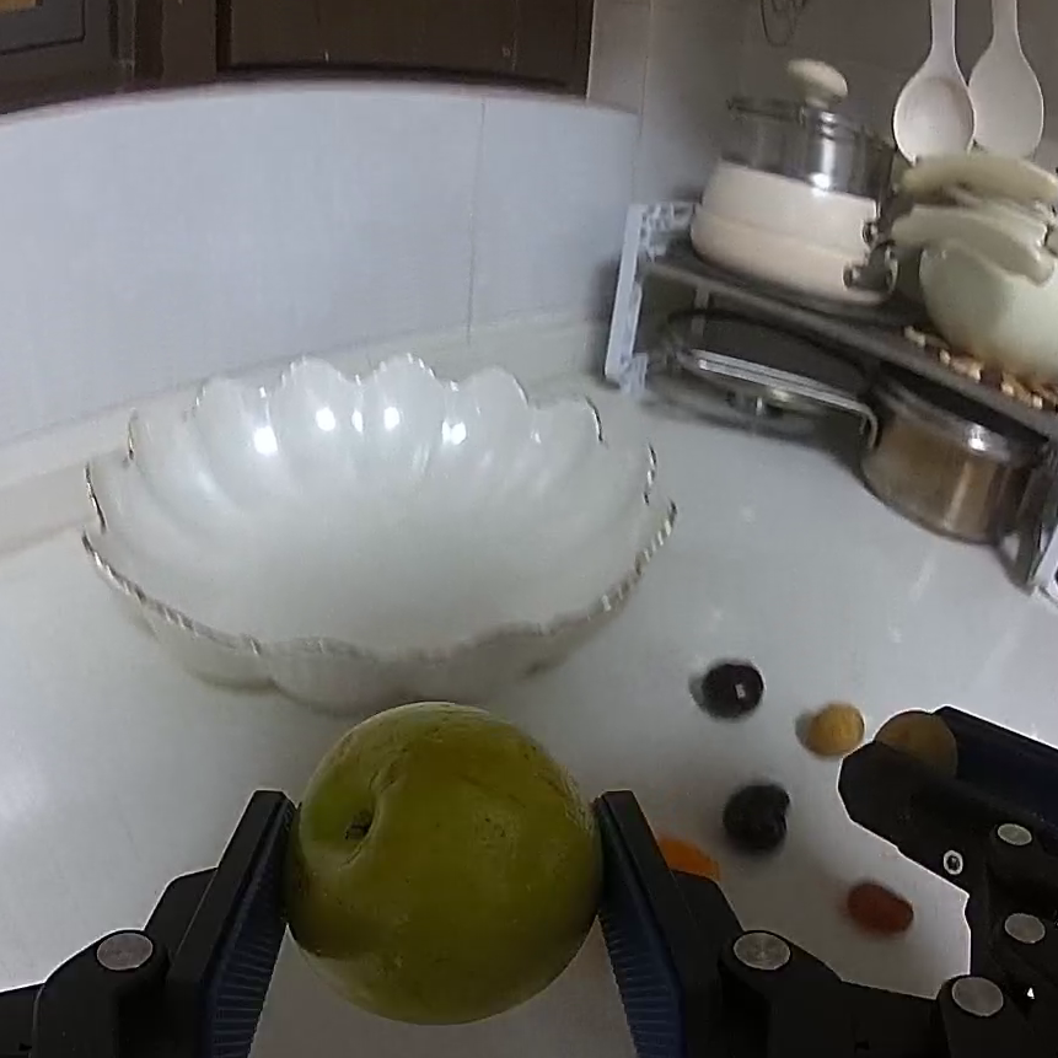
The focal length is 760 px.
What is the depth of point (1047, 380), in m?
0.40
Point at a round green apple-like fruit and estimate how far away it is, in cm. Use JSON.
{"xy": [446, 853], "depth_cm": 9.0}
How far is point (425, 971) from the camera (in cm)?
8.8
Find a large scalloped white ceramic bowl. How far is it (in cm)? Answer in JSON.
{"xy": [329, 537], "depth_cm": 41.7}
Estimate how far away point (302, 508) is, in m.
0.44
